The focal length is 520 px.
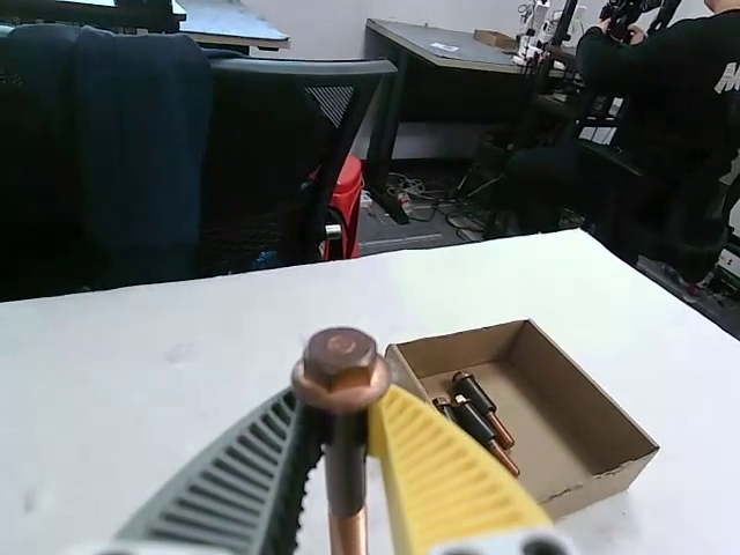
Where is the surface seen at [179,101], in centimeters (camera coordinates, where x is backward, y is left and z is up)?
(-49.3, 18.1, 16.7)

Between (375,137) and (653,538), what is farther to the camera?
(375,137)

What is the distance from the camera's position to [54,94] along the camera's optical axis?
1.547 ft

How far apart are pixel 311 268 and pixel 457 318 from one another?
0.16m

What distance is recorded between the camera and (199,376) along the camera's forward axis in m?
0.42

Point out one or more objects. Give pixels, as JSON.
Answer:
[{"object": "cardboard box", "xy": [598, 474]}, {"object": "copper bolt", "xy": [338, 360]}]

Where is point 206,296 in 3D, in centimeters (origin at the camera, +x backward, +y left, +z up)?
(-49.7, 15.7, -1.7)

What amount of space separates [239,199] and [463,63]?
1.56 m

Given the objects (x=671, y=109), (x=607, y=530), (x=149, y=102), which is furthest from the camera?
(x=671, y=109)

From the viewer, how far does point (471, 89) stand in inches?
98.37

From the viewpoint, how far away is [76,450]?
1.137 feet

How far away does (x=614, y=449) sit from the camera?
0.40 m

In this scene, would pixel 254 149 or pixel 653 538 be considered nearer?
pixel 653 538

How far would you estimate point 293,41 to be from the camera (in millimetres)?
2215

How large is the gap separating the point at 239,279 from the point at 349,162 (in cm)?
118.1

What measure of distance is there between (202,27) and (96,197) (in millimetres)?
1217

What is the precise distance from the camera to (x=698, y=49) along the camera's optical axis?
123.9 cm

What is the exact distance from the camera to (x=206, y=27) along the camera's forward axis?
1.51 metres
